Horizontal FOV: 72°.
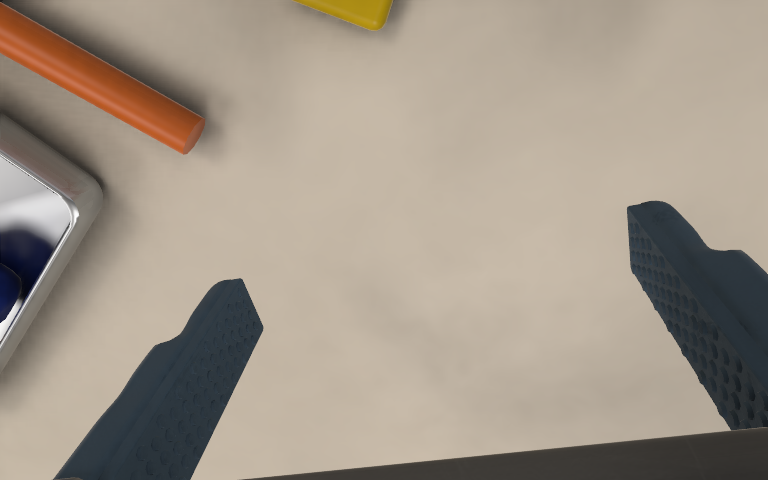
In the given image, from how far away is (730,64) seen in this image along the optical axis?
17.6 cm

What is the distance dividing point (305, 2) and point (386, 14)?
0.088ft

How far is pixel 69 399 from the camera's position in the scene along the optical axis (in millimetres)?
284

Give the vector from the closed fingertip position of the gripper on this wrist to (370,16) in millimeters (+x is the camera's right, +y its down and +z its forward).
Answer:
(-17, -82, 17)

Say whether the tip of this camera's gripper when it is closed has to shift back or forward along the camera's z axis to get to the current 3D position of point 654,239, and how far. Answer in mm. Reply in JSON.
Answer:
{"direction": "back", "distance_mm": 33}

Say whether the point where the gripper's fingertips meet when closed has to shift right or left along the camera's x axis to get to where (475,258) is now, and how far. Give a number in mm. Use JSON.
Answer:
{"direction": "right", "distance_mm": 26}

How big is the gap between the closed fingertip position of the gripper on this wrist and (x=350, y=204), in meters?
0.069

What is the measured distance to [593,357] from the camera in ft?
0.777

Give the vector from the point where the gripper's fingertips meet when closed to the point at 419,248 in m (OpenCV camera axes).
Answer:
(0.002, -0.006, 0.066)

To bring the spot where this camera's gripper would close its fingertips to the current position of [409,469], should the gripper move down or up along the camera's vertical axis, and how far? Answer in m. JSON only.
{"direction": "down", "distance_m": 0.019}

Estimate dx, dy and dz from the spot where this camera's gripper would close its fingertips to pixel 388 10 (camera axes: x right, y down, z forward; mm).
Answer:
(-11, -85, 18)

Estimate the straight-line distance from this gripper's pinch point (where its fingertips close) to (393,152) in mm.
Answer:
65

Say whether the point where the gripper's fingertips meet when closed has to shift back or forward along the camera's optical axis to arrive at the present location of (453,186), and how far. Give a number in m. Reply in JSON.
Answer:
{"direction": "forward", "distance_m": 0.052}

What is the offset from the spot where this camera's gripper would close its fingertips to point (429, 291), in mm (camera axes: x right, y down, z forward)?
(7, 13, 75)

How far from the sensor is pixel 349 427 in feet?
0.895

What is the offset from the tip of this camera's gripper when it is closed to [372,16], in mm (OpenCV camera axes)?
(-16, -82, 17)

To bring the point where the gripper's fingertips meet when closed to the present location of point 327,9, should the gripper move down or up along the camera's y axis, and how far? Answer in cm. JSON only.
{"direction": "up", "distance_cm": 8.5}

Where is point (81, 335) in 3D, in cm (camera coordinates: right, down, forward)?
(-15.1, 4.8, 26.1)
